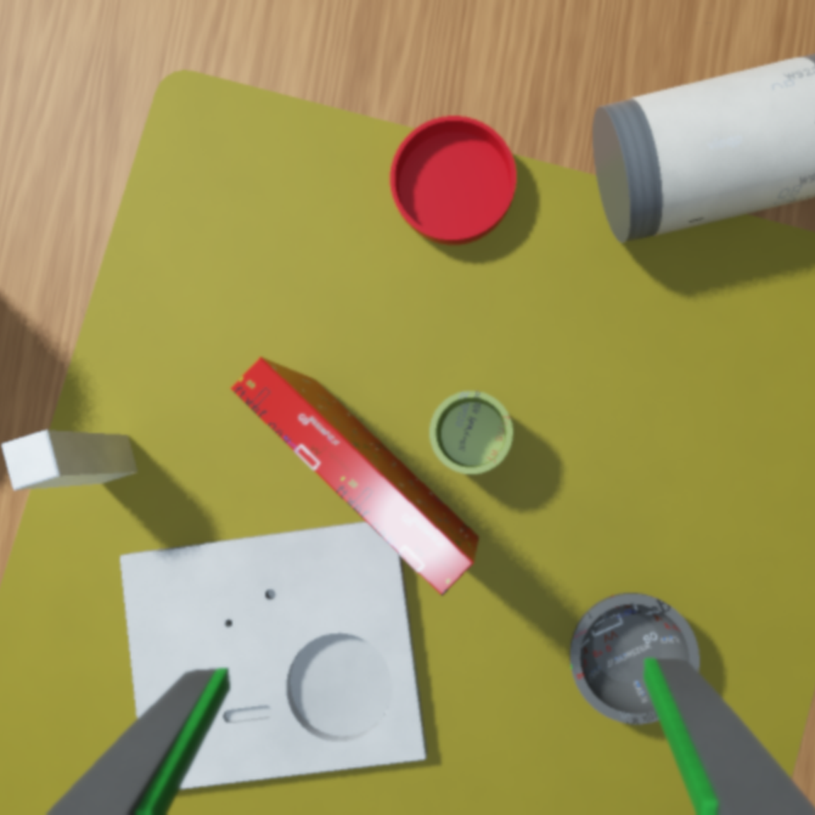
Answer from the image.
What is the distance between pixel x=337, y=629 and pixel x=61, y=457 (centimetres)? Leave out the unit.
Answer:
15.2
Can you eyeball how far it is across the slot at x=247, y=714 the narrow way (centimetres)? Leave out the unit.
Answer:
0.7
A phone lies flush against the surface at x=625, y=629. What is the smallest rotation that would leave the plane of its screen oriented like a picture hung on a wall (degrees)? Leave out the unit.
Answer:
90
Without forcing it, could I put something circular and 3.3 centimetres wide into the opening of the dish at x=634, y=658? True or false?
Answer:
True.
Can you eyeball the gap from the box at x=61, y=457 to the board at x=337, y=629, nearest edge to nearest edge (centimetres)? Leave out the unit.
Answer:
4.0
